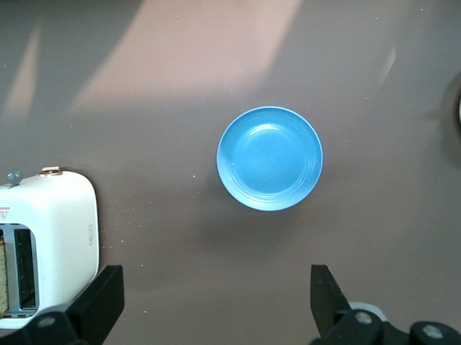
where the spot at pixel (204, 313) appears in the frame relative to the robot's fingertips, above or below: below
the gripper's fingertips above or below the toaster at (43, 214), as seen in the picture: below
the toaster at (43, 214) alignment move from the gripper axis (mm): left 284, then down 59
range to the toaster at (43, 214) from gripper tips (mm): 421
